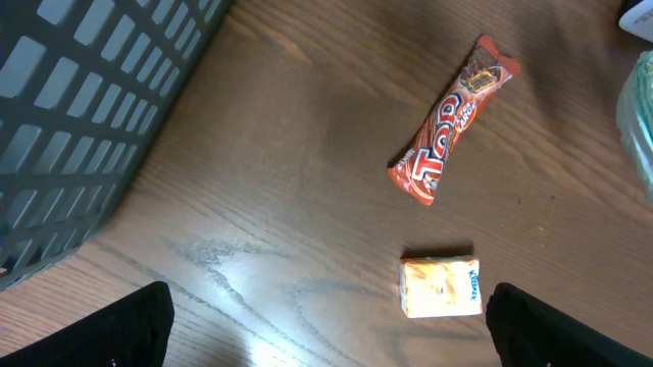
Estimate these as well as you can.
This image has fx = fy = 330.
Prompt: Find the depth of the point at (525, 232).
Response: 0.345 m.

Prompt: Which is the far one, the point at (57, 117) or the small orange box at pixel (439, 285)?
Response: The small orange box at pixel (439, 285).

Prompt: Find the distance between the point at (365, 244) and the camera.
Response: 0.333 m.

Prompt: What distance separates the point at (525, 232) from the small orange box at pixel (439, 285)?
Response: 0.119 m.

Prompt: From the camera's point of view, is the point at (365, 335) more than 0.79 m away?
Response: No.

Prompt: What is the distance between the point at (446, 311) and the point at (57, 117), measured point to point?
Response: 0.324 m.

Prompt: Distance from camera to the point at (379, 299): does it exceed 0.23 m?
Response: Yes.

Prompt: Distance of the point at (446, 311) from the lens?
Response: 0.307 m.

